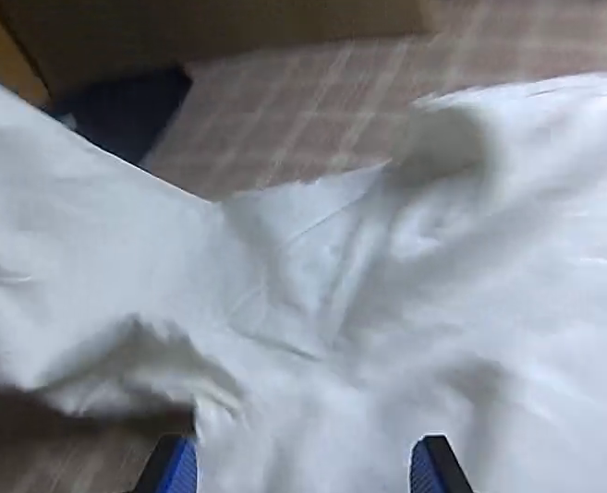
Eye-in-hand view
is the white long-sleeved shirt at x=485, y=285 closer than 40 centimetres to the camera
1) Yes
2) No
1
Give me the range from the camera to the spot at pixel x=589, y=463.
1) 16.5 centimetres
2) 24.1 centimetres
1
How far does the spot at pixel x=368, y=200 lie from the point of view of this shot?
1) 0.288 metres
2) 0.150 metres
1
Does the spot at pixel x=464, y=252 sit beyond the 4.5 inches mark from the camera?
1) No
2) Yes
2
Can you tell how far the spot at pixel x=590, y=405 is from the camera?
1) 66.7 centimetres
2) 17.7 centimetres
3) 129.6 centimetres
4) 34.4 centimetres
2
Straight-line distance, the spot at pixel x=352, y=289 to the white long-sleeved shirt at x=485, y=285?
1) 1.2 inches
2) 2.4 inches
2
